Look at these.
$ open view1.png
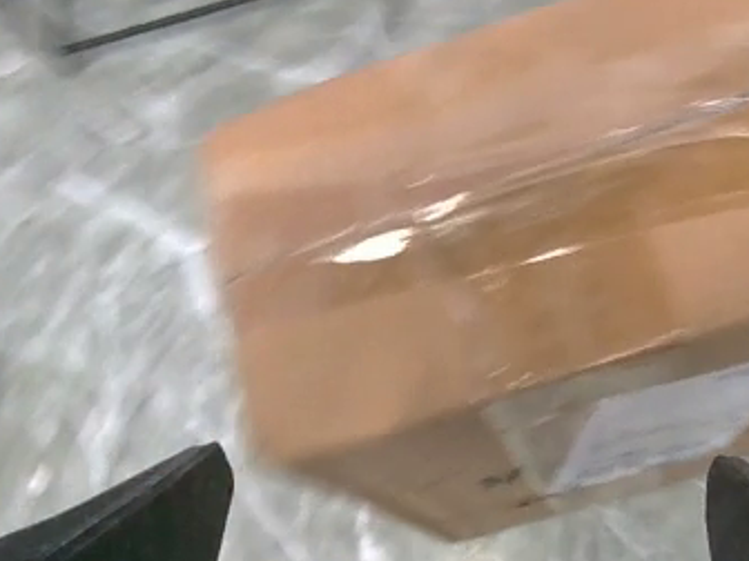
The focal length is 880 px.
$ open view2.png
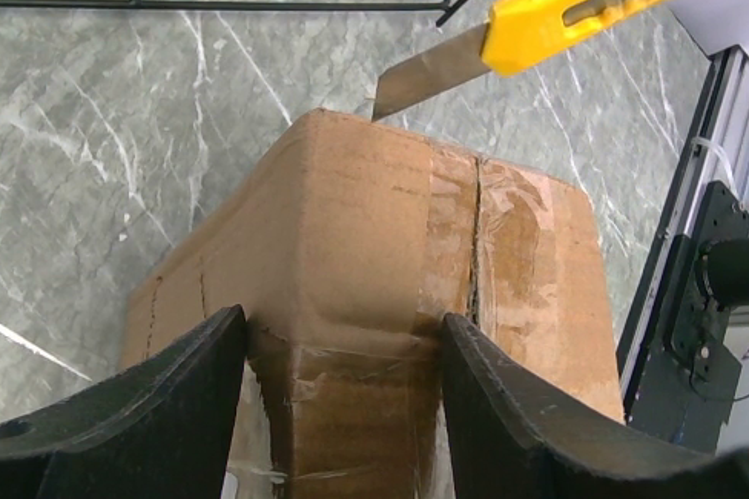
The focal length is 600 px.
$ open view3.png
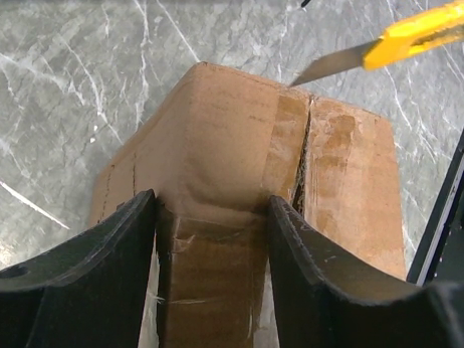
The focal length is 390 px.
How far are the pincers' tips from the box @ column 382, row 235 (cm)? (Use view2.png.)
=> about 2.6 cm
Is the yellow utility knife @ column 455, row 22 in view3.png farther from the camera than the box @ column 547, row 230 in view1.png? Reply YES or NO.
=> NO
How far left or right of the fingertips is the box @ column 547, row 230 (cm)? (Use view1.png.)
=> 1.7 cm right
